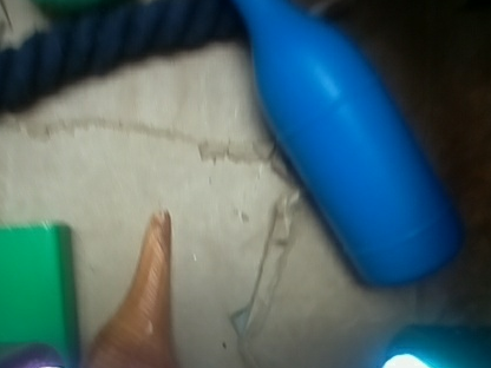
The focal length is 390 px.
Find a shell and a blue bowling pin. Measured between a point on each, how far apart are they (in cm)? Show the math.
Shell: at (138, 341), depth ≈ 12.1 cm
Blue bowling pin: at (344, 152), depth ≈ 10.8 cm
Difference across the image ≈ 8.2 cm
Depth difference = 12.1 − 10.8 = 1.3 cm
Total distance = √(difference across the image² + depth difference²) = √(8.2² + 1.3²) = 8.3 cm
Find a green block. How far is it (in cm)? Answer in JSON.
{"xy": [20, 282], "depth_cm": 12.1}
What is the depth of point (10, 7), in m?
0.132
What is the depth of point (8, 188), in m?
0.133
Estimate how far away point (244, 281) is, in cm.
13.4
